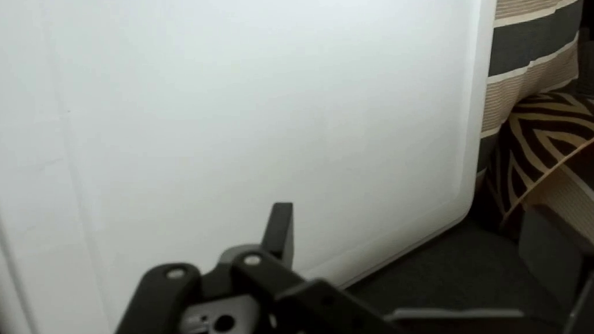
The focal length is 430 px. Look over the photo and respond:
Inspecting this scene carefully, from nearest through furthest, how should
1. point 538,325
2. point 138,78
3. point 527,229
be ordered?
1. point 538,325
2. point 527,229
3. point 138,78

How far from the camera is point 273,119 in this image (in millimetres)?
359

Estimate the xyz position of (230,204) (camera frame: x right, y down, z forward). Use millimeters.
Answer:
(-54, 31, 351)

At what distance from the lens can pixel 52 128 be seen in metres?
0.255

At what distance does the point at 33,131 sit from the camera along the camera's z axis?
0.249 m

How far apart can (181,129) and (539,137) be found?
1.845ft

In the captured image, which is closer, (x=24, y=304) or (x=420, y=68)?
(x=24, y=304)

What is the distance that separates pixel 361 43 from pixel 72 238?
289 millimetres

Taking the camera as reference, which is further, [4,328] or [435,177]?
[435,177]

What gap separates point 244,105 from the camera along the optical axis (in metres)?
0.338

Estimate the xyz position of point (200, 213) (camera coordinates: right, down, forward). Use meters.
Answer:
(-0.074, 0.036, 0.334)

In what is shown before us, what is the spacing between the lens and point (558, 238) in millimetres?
128

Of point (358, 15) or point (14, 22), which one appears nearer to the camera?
point (14, 22)

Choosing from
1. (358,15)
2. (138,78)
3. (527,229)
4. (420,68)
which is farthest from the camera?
(420,68)

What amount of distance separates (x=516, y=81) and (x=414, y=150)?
277 mm

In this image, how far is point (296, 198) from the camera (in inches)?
15.63

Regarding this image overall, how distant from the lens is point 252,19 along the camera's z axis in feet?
1.063

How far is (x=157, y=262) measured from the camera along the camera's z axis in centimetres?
32.0

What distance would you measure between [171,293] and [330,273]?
0.368 metres

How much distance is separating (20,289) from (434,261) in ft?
1.463

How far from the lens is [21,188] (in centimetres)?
25.2

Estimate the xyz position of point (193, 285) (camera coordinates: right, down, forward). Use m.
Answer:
(-0.025, 0.029, 0.106)

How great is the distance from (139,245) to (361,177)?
0.235 m
